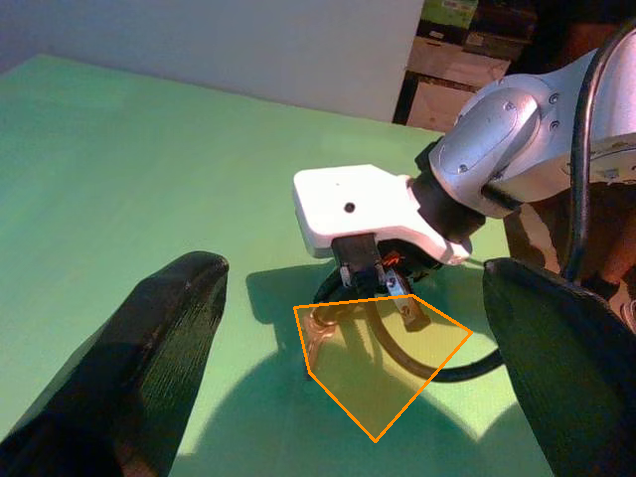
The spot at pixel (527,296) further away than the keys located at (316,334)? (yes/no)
no
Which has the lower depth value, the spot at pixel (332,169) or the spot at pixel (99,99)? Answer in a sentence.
The spot at pixel (332,169) is nearer.
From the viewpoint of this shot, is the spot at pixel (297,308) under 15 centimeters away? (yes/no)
no
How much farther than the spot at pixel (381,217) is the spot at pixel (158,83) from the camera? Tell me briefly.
Roughly 27.6 centimeters farther from the camera.
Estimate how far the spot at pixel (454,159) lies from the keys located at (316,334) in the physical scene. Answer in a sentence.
They're about 13.8 centimeters apart.
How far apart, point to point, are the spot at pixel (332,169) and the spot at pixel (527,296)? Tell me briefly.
About 14.1 centimeters.
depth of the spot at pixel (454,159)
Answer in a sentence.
That's 20.3 centimeters.
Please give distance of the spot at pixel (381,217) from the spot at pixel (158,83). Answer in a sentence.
They're about 39.4 centimeters apart.
